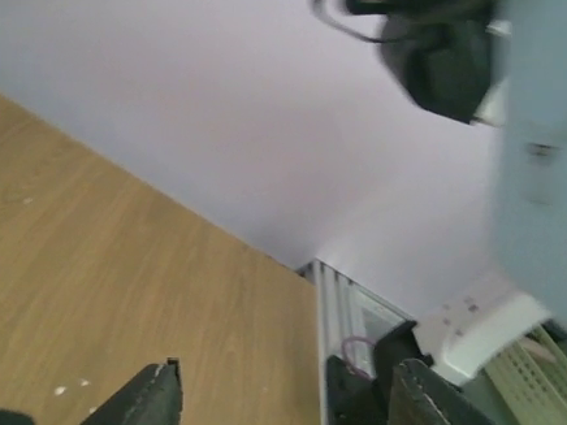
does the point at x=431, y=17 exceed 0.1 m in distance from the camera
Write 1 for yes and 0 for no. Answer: 1
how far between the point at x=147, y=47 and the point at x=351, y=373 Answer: 0.502 m
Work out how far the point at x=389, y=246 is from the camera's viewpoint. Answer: 0.828 m
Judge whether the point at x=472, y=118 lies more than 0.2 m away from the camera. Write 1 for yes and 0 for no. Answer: 1
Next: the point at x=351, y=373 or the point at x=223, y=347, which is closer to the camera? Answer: The point at x=223, y=347
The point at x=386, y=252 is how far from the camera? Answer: 0.834 m
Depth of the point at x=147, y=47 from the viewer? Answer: 0.674 m
